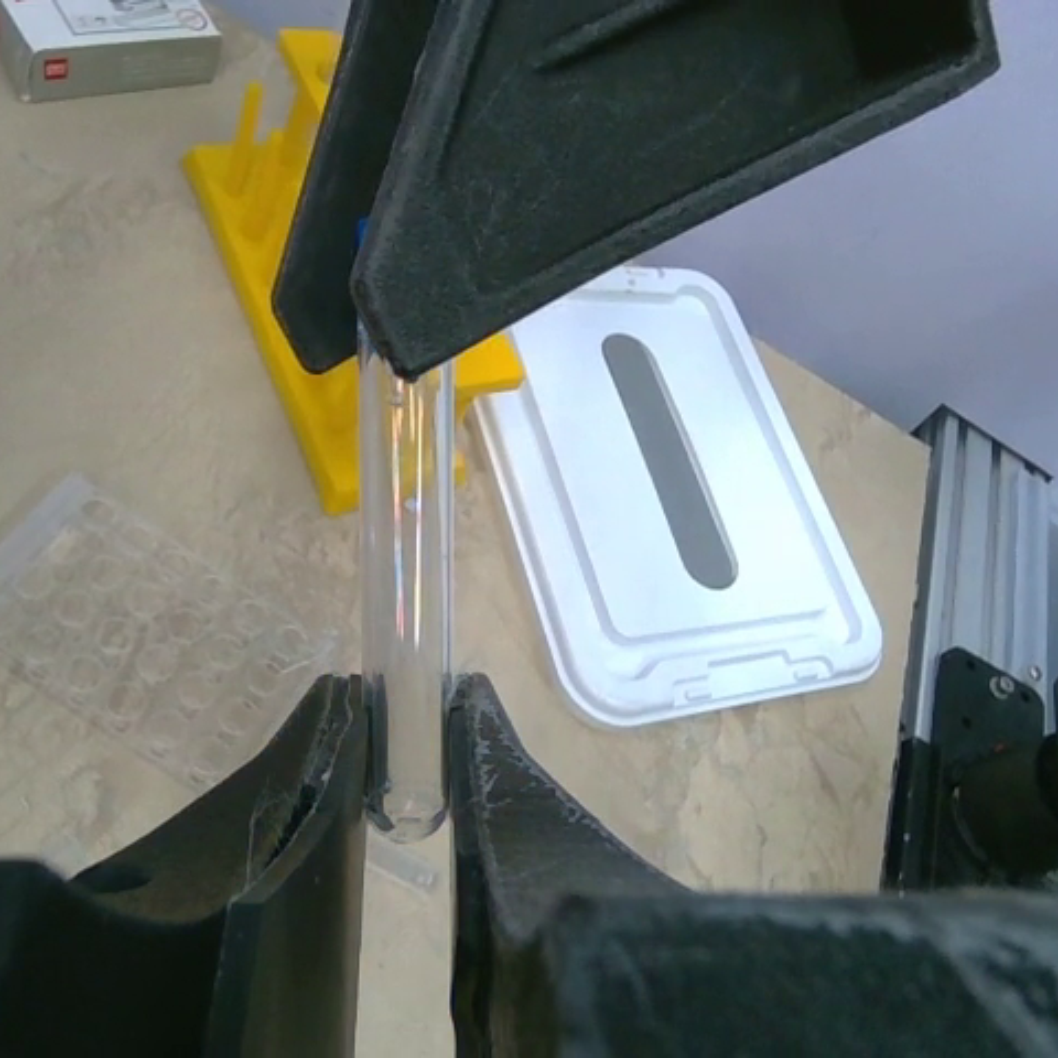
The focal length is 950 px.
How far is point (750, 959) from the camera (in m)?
0.031
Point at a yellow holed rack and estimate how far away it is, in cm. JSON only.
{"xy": [243, 175], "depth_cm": 51.9}
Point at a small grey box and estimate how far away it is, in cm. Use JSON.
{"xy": [170, 49], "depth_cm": 54.1}
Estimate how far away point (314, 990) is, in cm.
8.0
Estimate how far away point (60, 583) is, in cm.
40.0
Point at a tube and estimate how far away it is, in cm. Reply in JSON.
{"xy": [404, 408], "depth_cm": 12.0}
